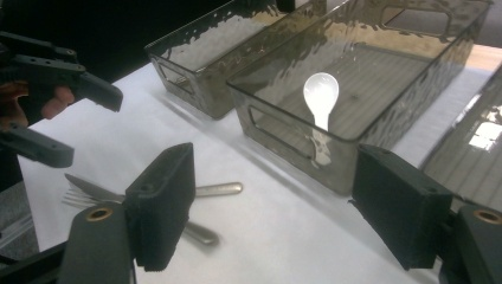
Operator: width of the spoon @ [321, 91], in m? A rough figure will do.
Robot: 0.04 m
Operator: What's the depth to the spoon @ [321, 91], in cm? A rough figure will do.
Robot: 32 cm
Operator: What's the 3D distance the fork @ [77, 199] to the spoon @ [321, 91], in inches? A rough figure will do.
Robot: 13 in
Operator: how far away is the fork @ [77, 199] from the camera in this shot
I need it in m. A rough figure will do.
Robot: 0.30 m
